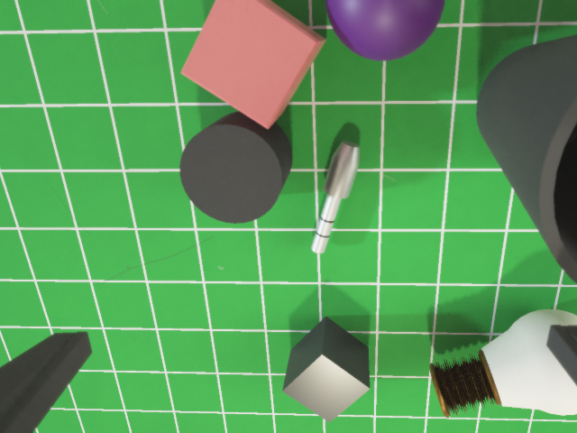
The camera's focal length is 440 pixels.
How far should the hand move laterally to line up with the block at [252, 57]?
Roughly 2.2 cm left for the block at [252, 57].
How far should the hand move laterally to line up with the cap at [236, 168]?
Roughly 3.1 cm left for the cap at [236, 168].
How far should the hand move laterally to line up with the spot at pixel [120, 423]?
Roughly 12.0 cm left for the spot at pixel [120, 423].
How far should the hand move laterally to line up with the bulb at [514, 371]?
Roughly 8.1 cm right for the bulb at [514, 371].
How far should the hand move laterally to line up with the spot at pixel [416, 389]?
Roughly 5.0 cm right for the spot at pixel [416, 389].
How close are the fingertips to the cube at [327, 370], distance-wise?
Around 10.8 cm, I'd say.
